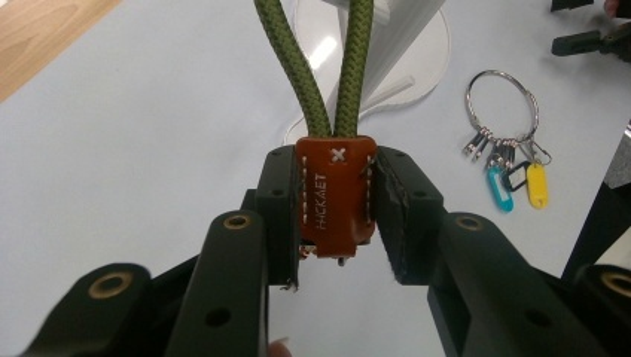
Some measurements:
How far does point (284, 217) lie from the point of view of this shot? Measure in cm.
7.8
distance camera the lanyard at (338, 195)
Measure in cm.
10.3
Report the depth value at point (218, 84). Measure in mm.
295
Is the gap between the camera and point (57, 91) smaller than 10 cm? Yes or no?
No
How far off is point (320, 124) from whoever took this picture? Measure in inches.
4.1
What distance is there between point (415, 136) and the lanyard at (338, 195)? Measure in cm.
24.7
